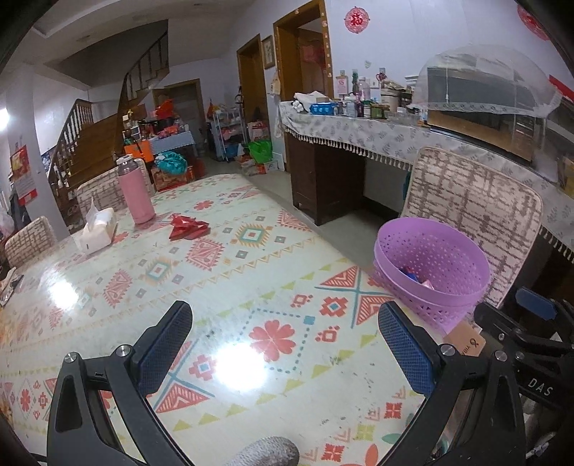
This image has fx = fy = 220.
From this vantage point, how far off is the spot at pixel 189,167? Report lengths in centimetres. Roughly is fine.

263

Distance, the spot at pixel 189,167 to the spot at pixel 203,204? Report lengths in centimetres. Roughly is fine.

249

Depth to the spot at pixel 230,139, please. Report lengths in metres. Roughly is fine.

3.70

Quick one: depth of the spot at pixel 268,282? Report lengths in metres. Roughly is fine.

0.30

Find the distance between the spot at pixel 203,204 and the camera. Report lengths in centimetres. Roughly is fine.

55

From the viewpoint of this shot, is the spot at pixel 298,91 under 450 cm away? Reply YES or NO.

YES

